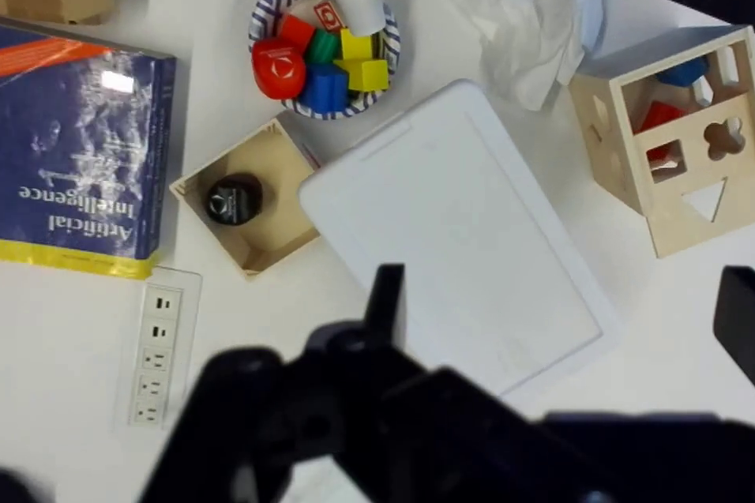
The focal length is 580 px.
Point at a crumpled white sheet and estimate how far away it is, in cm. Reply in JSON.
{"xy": [522, 13], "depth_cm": 61.2}
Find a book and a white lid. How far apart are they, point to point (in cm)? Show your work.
Book: pixel (53, 148), depth: about 58.4 cm
White lid: pixel (455, 234), depth: about 57.3 cm
Difference in the image plane: about 41.4 cm
Depth difference = 58.4 - 57.3 = 1.1 cm
Distance = sqrt(difference in the image plane^2 + depth difference^2) = sqrt(41.4^2 + 1.1^2) = 41.4 cm
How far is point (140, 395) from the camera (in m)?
0.718
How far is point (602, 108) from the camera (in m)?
0.585
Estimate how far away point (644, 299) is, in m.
0.750
